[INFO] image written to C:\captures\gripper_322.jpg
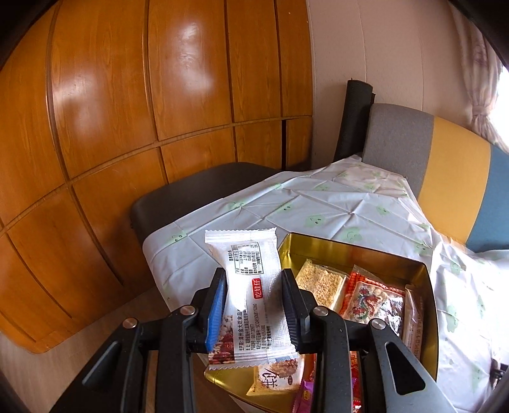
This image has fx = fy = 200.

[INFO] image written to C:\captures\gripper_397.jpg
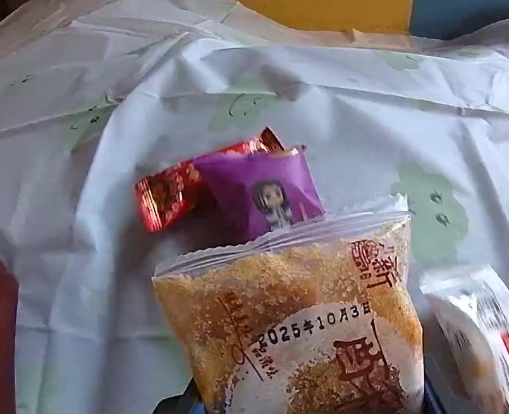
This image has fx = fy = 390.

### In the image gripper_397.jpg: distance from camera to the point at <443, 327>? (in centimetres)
About 14.7 cm.

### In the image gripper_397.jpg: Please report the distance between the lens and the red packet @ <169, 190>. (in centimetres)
About 19.2 cm.

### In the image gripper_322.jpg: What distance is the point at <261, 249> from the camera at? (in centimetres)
About 12.3 cm.

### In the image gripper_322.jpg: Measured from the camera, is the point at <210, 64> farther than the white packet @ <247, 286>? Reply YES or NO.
YES.

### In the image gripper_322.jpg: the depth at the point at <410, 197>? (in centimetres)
About 62.1 cm.

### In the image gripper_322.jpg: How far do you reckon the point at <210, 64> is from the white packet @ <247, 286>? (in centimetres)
About 90.0 cm.

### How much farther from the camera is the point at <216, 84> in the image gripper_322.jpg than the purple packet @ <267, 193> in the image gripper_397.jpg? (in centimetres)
53.0 cm.

